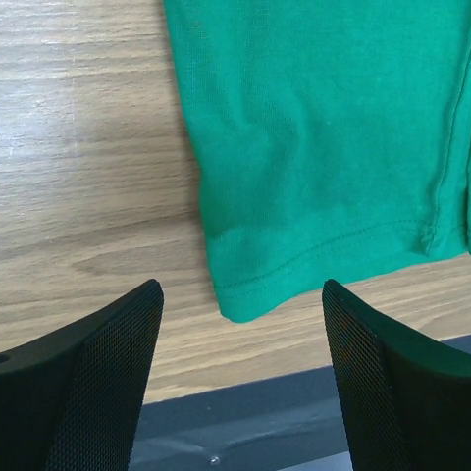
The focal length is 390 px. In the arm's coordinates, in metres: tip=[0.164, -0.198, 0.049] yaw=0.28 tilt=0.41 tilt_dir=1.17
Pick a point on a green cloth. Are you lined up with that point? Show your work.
Green cloth: pixel (374, 137)
Where the gripper would land: (225, 242)
Offset right in the image ≈ 0.070 m
Offset up in the image ≈ 0.041 m
Image right, in the arm's axes = (cos(yaw), sin(yaw)) = (cos(0.28), sin(0.28)) = (0.961, 0.276)
Image up, in the arm's axes = (-sin(yaw), cos(yaw)) = (-0.276, 0.961)
Move = offset right × image right + offset up × image up = 0.070 × (0.961, 0.276) + 0.041 × (-0.276, 0.961) = (0.056, 0.059) m
Target = tip + move = (0.164, -0.198) + (0.056, 0.059) = (0.220, -0.139) m
Length of the move = √(0.056² + 0.059²) = 0.081 m
Lined up (within 0.02 m)? 0.081 ≥ 0.02, so no
